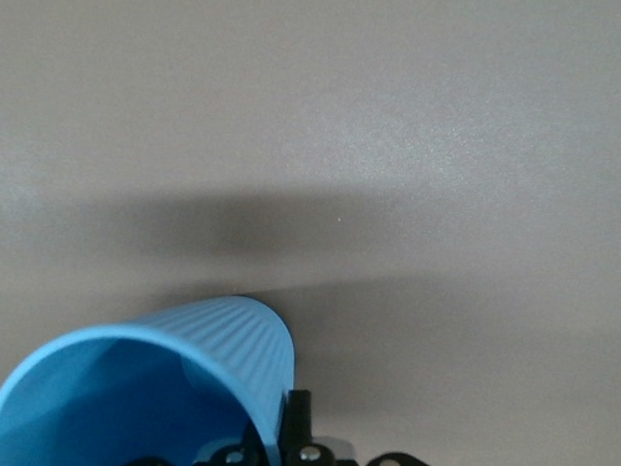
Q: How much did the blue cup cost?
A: The photo can't show what the cup cost.
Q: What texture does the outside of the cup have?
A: The outside of the cup has raised ridges running along its length.
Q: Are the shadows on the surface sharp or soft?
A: Soft, with blurry edges
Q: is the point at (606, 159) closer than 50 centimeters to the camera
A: yep
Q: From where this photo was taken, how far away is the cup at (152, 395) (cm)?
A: I'd say 19.7 centimeters.
